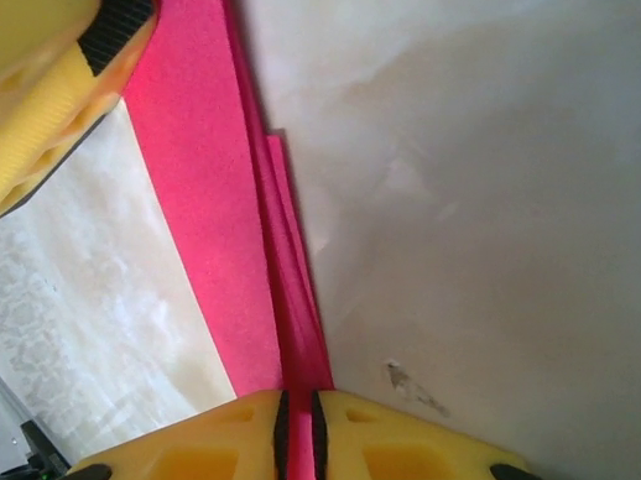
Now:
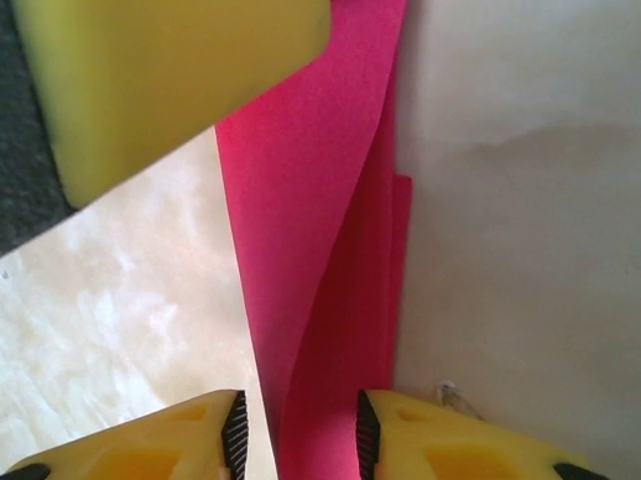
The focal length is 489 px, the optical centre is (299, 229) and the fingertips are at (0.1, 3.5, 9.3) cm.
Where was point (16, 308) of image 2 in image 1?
[69, 317]
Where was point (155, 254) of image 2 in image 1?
[139, 254]
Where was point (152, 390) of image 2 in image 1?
[172, 383]
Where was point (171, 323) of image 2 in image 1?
[167, 319]
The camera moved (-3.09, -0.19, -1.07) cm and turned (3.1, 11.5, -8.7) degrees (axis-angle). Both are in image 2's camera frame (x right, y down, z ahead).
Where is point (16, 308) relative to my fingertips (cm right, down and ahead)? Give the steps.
In image 1: (69, 317)
Lens distortion: small
With the camera's turn undone = (69, 317) rotated by (-3.1, -11.5, 8.7) degrees = (-83, 309)
Disparity in x = -83 - 16 = -99 px
Pixels from centre = -83 - 299 = -382 px
Depth = (focal length × move right - pixels from centre × move ahead) / disparity = (489 × (-3.09) - (-382) × (-1.07)) / (-99) = (-1511.01 - 408.74) / (-99) = -1919.75 / (-99) = 19.4 cm
Right of the camera ≈ -11.4 cm
Down from the camera ≈ 3.2 cm
Offset = (right, down, depth) - fingertips = (-11.4, 3.2, 19.4) - (0.1, 3.5, 9.3) = (-11.5, -0.3, 10.1) cm
Between the fingers? no
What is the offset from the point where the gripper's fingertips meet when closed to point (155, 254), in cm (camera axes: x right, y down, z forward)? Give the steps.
In image 1: (139, 254)
Lens distortion: small
With the camera's turn undone = (139, 254) rotated by (-3.1, -11.5, 8.7) degrees = (16, 249)
Disparity in x = 16 - 155 = -139 px
Pixels from centre = 16 - 299 = -283 px
Depth = (focal length × move right - pixels from centre × move ahead) / disparity = (489 × (-3.09) - (-283) × (-1.07)) / (-139) = (-1511.01 - 302.81) / (-139) = -1813.82 / (-139) = 13.0 cm
Right of the camera = (x - centre x) × depth / focal length = (155 - 299) × 13.0 / 489 = -3.8 cm
Down from the camera = (y - centre y) × depth / focal length = (254 - 229) × 13.0 / 489 = 0.7 cm
Offset = (right, down, depth) - fingertips = (-3.8, 0.7, 13.0) - (0.1, 3.5, 9.3) = (-3.9, -2.8, 3.7) cm
Between the fingers? no
